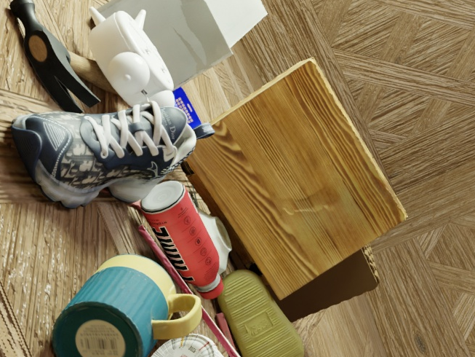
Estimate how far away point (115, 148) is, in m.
0.65
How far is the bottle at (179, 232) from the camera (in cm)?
87.4
